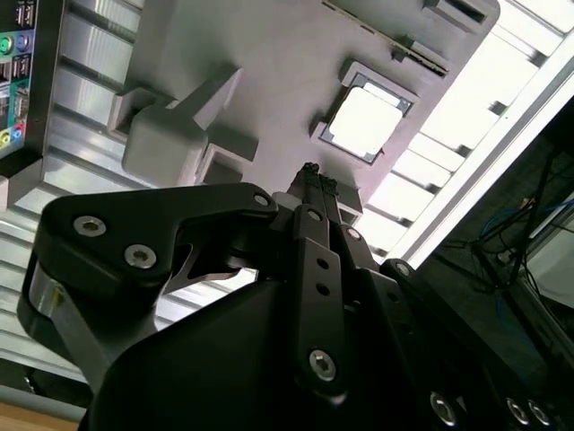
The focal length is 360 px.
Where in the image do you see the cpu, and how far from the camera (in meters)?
[365,120], 0.260 meters

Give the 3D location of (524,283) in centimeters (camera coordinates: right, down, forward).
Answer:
(69.3, 20.2, 102.3)

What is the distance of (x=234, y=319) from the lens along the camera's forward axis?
7.2 cm

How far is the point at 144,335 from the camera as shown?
7.0 cm

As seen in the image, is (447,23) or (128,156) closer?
(128,156)

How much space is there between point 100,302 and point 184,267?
0.094ft

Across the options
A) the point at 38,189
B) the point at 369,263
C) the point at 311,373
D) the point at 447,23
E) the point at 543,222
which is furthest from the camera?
the point at 543,222

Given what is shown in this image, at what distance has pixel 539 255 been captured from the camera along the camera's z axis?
3.912 ft

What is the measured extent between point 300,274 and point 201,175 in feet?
0.633

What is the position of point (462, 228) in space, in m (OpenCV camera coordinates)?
(0.654, 0.054, 1.310)

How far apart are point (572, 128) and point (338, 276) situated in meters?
1.341

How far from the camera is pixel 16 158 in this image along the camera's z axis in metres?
0.272

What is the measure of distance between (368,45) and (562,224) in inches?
47.86

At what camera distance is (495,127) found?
0.280 meters

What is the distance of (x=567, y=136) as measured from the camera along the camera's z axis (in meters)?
1.089

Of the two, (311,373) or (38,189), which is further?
(38,189)

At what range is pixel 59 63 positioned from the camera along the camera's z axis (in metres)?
0.268

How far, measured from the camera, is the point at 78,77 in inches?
10.71
